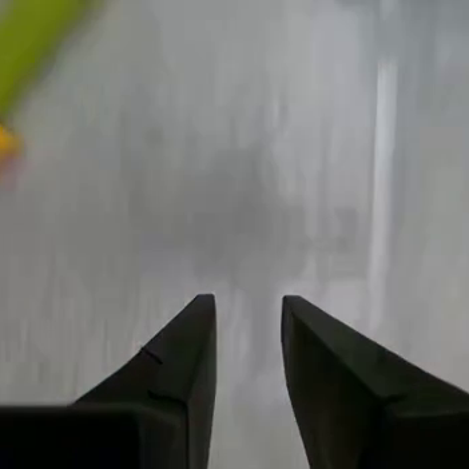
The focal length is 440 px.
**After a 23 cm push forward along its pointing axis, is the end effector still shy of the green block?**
No

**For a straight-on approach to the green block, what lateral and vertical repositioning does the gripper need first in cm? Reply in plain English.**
8.4 cm to the left and 7.2 cm up, then it's aligned.

